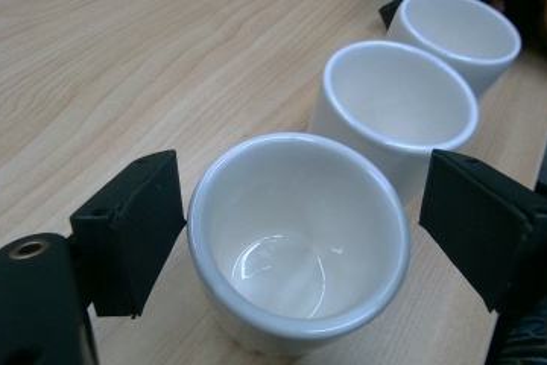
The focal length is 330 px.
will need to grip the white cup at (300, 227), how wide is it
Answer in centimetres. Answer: 5.9 cm
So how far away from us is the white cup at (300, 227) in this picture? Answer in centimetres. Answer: 13.9 cm
